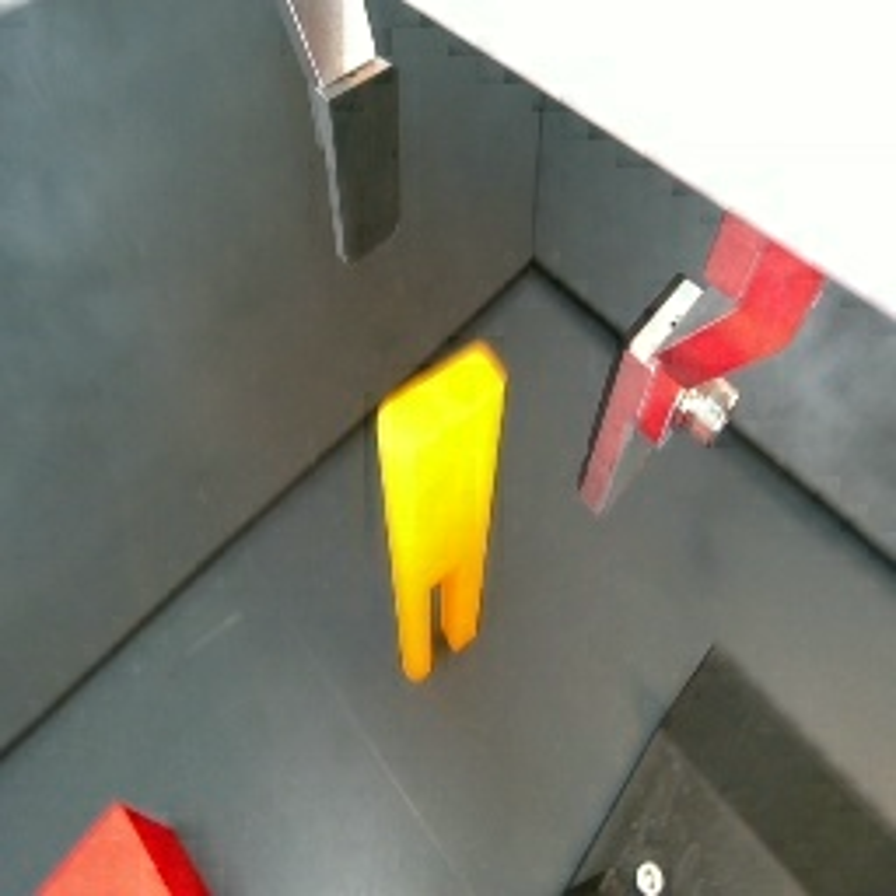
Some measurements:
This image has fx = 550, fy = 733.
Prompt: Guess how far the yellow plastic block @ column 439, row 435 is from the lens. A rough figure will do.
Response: The camera is separated from the yellow plastic block @ column 439, row 435 by 0.16 m.

